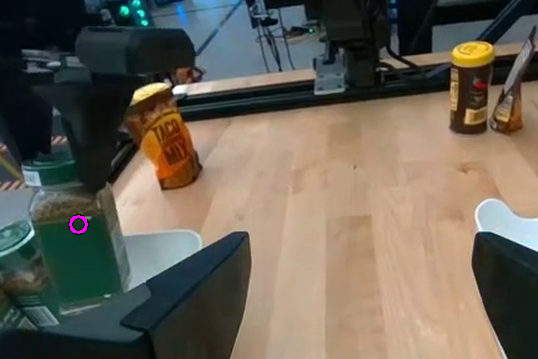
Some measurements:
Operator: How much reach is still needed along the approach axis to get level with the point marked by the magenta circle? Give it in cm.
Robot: 13.1
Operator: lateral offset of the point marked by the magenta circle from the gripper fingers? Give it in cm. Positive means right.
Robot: -16.5
